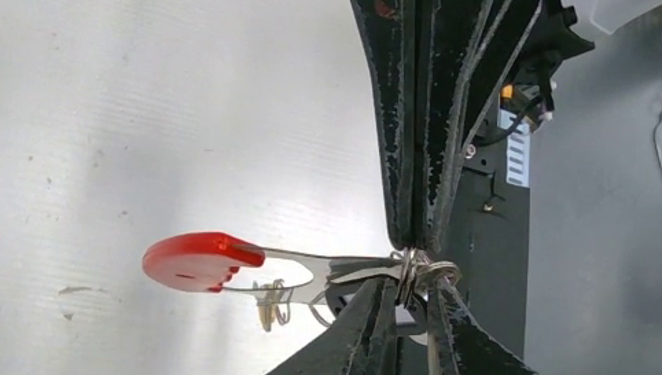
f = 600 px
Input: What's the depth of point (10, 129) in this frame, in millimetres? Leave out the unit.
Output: 401
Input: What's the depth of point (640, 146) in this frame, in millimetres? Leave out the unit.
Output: 647
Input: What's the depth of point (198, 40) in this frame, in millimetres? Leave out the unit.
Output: 462
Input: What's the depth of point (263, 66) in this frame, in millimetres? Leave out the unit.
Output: 478
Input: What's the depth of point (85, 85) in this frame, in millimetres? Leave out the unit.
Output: 425
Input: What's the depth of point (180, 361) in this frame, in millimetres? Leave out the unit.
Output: 408
